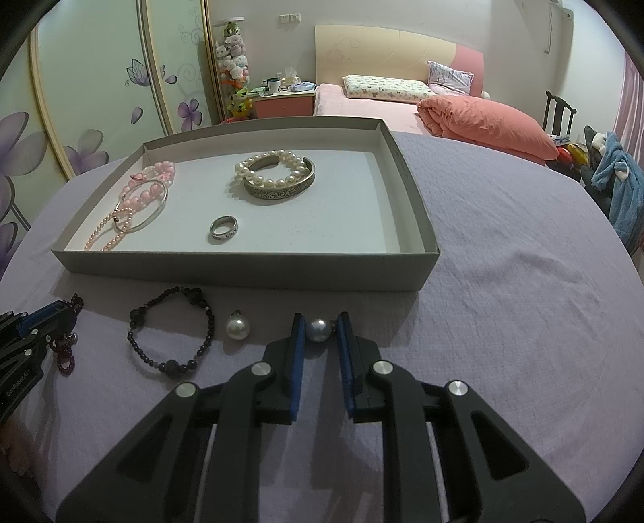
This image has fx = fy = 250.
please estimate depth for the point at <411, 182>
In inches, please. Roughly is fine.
around 6 inches

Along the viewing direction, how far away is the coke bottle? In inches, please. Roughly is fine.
I don't see the coke bottle anywhere in the frame.

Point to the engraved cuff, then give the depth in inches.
<277, 193>, 8 inches

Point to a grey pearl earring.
<319, 331>

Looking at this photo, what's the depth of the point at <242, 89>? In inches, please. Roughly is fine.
around 62 inches

